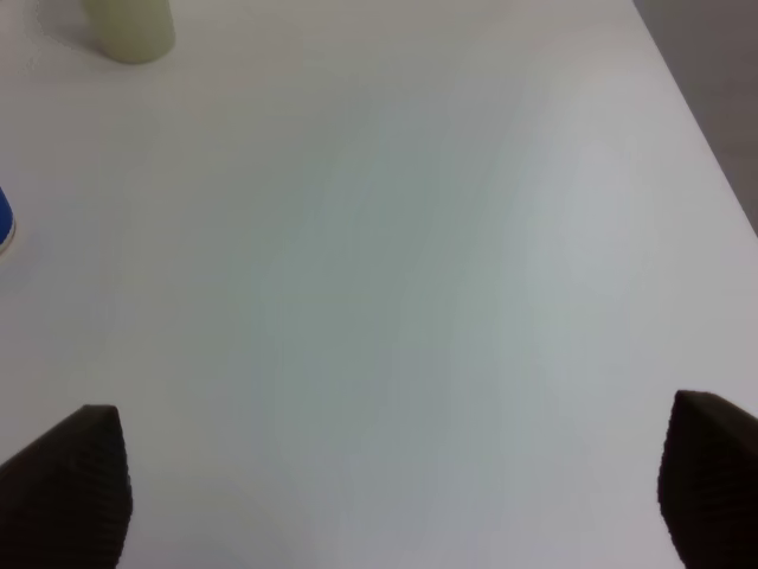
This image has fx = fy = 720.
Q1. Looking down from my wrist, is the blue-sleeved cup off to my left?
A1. Yes

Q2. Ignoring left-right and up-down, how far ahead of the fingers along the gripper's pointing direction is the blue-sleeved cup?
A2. ~28.8 cm

